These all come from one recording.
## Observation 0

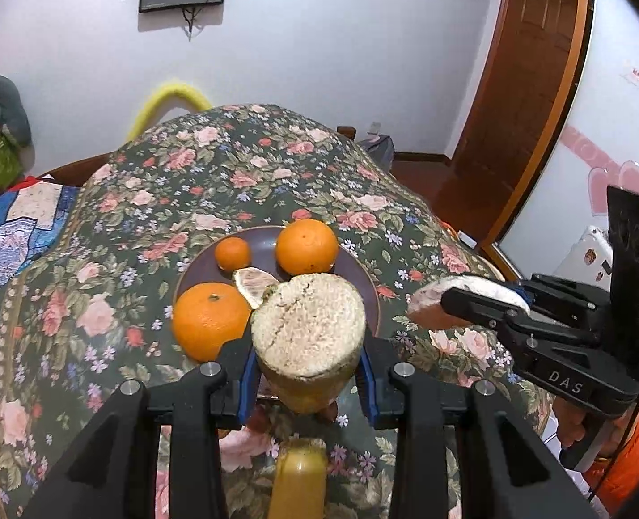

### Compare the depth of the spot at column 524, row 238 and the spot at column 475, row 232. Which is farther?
spot at column 475, row 232

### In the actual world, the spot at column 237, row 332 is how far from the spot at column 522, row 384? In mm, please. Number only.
310

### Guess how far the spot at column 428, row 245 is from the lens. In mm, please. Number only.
378

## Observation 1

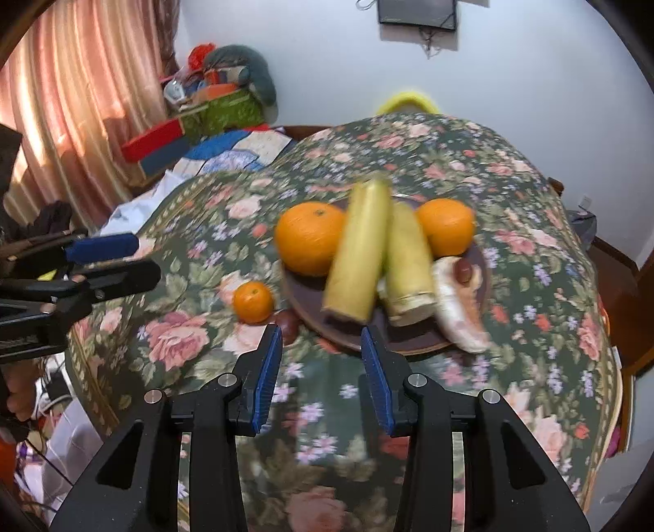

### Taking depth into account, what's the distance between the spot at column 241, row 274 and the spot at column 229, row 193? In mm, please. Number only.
160

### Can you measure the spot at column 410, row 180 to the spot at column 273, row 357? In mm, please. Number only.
395

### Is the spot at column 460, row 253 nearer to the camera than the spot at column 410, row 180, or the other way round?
spot at column 460, row 253

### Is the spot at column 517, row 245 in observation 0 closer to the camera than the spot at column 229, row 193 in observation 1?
no

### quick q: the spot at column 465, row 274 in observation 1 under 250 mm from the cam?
yes

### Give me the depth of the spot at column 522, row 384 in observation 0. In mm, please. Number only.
229

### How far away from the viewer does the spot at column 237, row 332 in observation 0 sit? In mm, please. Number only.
186

